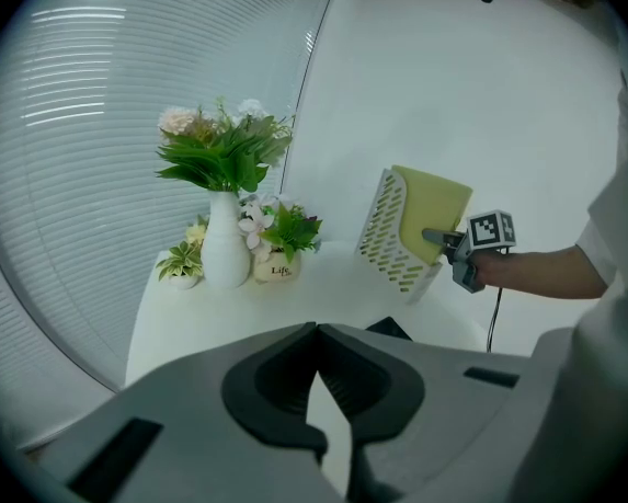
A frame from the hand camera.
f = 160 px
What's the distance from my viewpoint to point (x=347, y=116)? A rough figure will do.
Approximately 752 millimetres.

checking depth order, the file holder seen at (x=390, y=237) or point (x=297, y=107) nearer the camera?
The file holder seen at (x=390, y=237).

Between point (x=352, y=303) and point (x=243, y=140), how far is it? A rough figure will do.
Approximately 387 millimetres.

